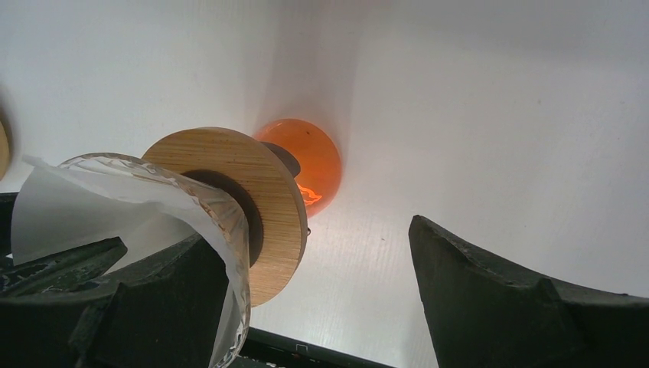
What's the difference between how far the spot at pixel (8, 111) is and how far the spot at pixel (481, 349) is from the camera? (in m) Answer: 0.273
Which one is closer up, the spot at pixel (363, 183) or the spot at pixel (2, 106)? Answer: spot at pixel (363, 183)
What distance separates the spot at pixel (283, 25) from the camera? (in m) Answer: 0.271
